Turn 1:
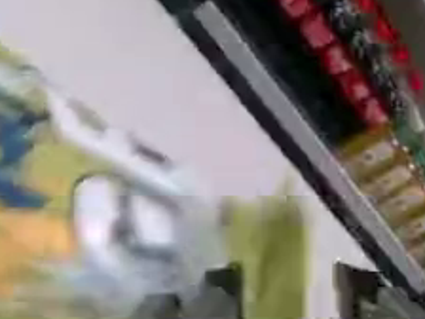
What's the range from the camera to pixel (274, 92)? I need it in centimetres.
117.7 centimetres.
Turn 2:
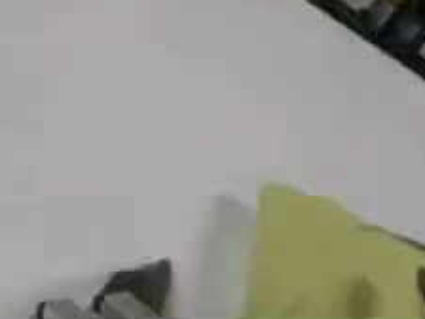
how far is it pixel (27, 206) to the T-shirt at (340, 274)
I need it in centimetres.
Just about 14.6 centimetres.
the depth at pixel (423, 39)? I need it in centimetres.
About 100.6 centimetres.
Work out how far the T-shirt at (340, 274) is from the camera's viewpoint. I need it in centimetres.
29.0 centimetres from the camera.
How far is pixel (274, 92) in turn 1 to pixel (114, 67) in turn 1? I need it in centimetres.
About 79.2 centimetres.
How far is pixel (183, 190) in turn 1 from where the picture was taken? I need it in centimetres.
It's 39.3 centimetres away.
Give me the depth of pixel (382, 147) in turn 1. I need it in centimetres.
About 128.2 centimetres.
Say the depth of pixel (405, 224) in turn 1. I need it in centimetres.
About 139.2 centimetres from the camera.
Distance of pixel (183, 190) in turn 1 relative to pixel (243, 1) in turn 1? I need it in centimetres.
Estimated: 79.8 centimetres.
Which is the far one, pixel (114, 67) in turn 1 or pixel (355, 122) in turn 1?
Probably pixel (355, 122) in turn 1.
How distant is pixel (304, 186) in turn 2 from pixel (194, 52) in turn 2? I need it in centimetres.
I get 10.7 centimetres.
